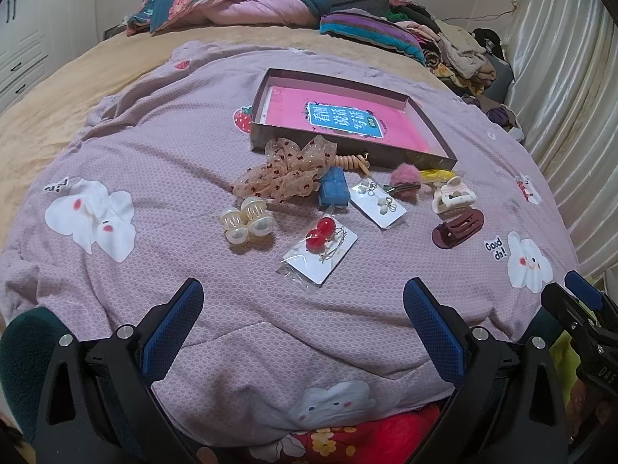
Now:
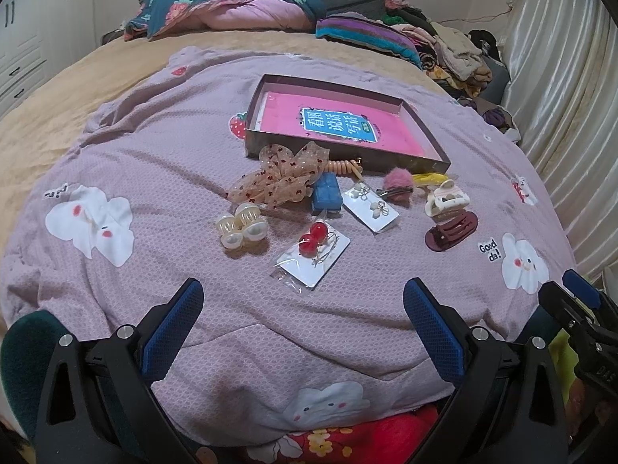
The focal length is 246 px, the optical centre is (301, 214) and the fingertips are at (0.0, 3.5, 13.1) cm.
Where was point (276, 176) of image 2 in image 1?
[282, 170]
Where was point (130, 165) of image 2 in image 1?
[132, 158]
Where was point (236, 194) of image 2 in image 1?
[241, 188]
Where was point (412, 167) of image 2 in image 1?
[419, 164]
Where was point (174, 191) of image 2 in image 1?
[177, 184]
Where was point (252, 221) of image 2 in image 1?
[258, 216]
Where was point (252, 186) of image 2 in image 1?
[258, 180]
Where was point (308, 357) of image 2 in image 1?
[315, 356]
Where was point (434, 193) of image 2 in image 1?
[441, 190]
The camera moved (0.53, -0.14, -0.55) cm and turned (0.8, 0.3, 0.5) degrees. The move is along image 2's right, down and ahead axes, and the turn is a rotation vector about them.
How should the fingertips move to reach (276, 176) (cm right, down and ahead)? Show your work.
Match in image 1: (282, 170)
Lens distortion: small
With the camera's turn undone = (282, 170) rotated by (-0.8, -0.3, -0.5) degrees = (280, 174)
Shift in x = 280 - 276 = 4 px, too small to triangulate
Depth by eye: about 24.2 cm
Right of the camera = (x - centre x) * depth / focal length = (276 - 301) * 24.2 / 246 = -2.5 cm
Down from the camera = (y - centre y) * depth / focal length = (176 - 214) * 24.2 / 246 = -3.7 cm
Offset = (right, down, depth) - fingertips = (-2.5, -3.7, 24.2) - (0.0, 3.5, 13.1) = (-2.5, -7.2, 11.1) cm
Would closing now pinch that exact spot? no
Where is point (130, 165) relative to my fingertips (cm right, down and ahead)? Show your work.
Match in image 1: (132, 158)
Lens distortion: too large to triangulate
Depth by eye: about 25.2 cm
Right of the camera: about -21.6 cm
Down from the camera: about -6.2 cm
Offset = (right, down, depth) - fingertips = (-21.6, -6.2, 25.2) - (0.0, 3.5, 13.1) = (-21.6, -9.7, 12.1) cm
Would closing now pinch that exact spot? no
